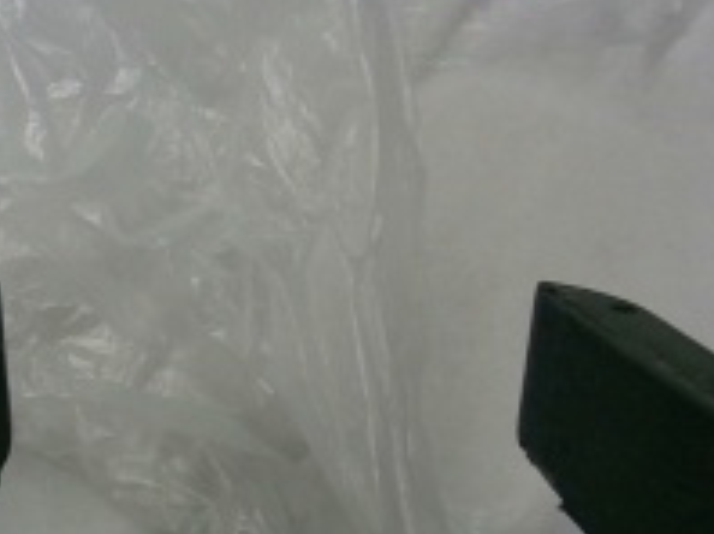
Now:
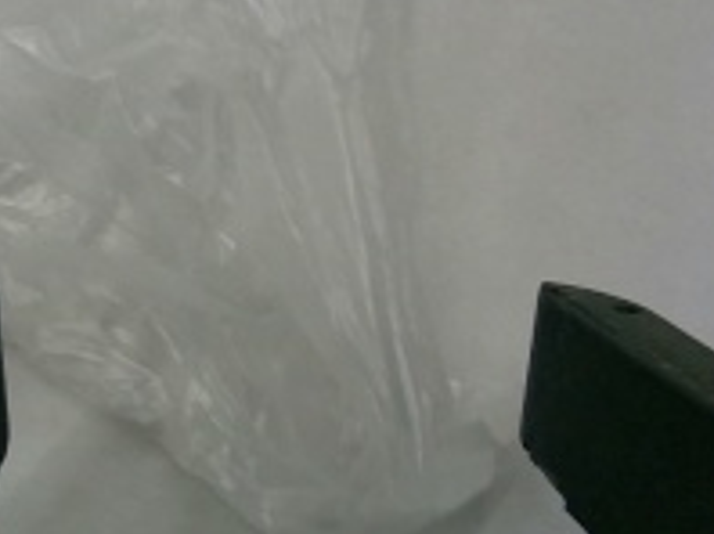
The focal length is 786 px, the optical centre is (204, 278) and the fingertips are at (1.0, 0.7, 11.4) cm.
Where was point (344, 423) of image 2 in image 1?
out of view
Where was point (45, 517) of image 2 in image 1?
out of view
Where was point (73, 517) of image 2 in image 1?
out of view
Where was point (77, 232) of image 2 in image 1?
[137, 369]
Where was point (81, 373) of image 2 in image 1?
[144, 499]
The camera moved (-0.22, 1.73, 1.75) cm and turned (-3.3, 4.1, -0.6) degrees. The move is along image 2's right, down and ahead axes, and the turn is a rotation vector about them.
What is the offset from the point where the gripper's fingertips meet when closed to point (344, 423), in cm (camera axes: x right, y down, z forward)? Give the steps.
Match in image 1: out of view, so can't triangulate
Estimated depth ≈ 12.7 cm
Right of the camera = (x − centre x) × depth ÷ focal length = (344 − 204) × 12.7 ÷ 786 = 2.3 cm
Down from the camera = (y − centre y) × depth ÷ focal length = (423 − 278) × 12.7 ÷ 786 = 2.3 cm
From the fingertips = (right, down, depth) − fingertips = (2.3, 2.3, 12.7) − (1.0, 0.7, 11.4) = (1.3, 1.6, 1.3) cm
Is that point where the fingertips would close? no
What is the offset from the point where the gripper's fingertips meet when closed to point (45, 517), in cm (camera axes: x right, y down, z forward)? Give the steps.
Match in image 1: out of view, so can't triangulate
Estimated depth ≈ 12.2 cm
Right of the camera = (x − centre x) × depth ÷ focal length = (45 − 204) × 12.2 ÷ 786 = -2.5 cm
Down from the camera = (y − centre y) × depth ÷ focal length = (517 − 278) × 12.2 ÷ 786 = 3.7 cm
From the fingertips = (right, down, depth) − fingertips = (-2.5, 3.7, 12.2) − (1.0, 0.7, 11.4) = (-3.5, 3.0, 0.8) cm
Is that point where the fingertips would close? no
